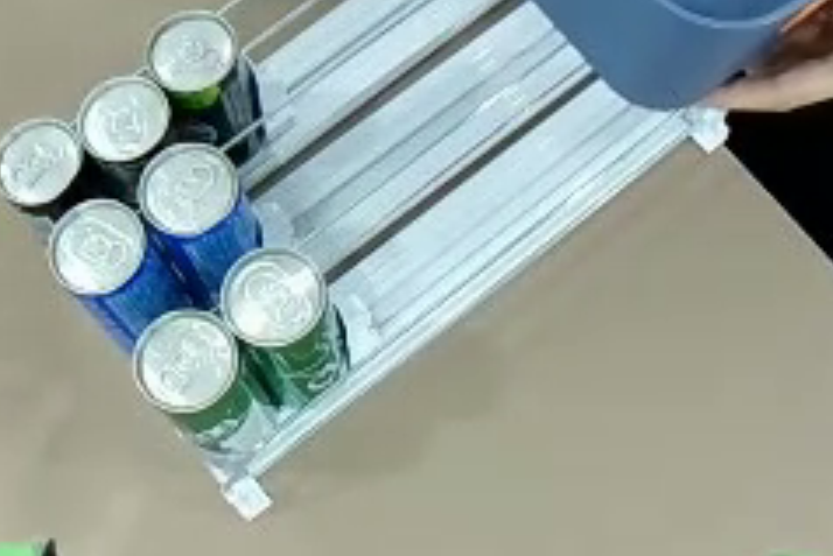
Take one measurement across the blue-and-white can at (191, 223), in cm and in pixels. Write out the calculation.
Physical size ≈ 4.8 cm
Endpoints: (161, 243), (240, 192)
Size in pixels = sqrt((240 - 161)^2 + (243 - 192)^2) = 94 px
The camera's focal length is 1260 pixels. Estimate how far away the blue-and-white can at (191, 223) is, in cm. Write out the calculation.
Depth = focal length * physical size / size in pixels = 1260 * 4.8 / 94 = 64.3 cm
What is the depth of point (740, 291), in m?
0.739
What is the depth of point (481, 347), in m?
0.738
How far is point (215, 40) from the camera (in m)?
0.690
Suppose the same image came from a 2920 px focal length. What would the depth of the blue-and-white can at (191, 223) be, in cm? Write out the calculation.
Depth = focal length * physical size / size in pixels = 2920 * 4.8 / 94 = 149.1 cm
